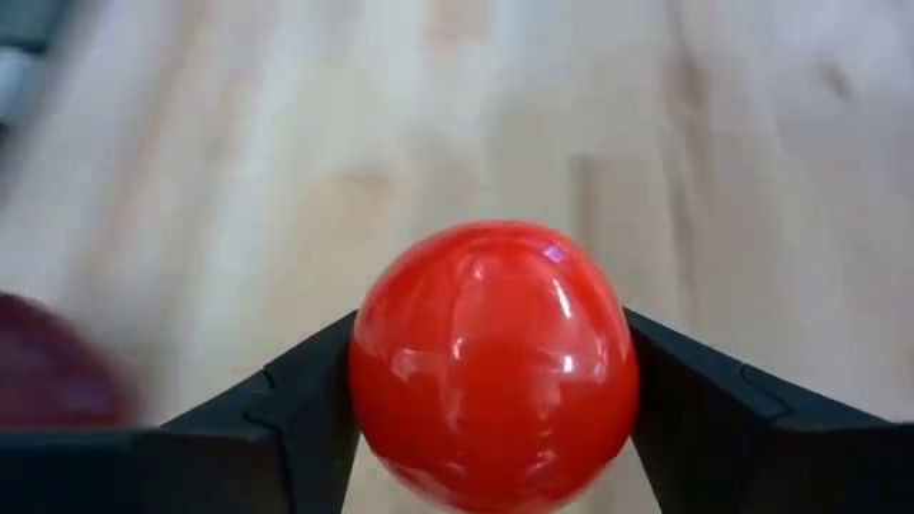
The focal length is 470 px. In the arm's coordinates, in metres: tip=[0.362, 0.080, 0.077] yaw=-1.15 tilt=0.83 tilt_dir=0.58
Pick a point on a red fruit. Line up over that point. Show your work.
Red fruit: pixel (493, 369)
Spot straight below the gripper: (499, 334)
Error right in the picture ≈ 0.001 m
Error up in the picture ≈ -0.015 m
Picture right, in the arm's axes = (cos(yaw), sin(yaw)) = (cos(-1.15), sin(-1.15)) = (0.408, -0.913)
Picture up, in the arm's axes = (-sin(yaw), cos(yaw)) = (0.913, 0.408)
Move = error right * picture right + error up * picture up = 0.001 * (0.408, -0.913) + (-0.015) * (0.913, 0.408) = (-0.013, -0.007) m
New position = tip + move = (0.362, 0.080) + (-0.013, -0.007) = (0.349, 0.073) m
Distance to move = sqrt((-0.013)^2 + (-0.007)^2) = 0.015 m
Lined up before the move (within 0.02 m)? 0.015 < 0.02, so yes
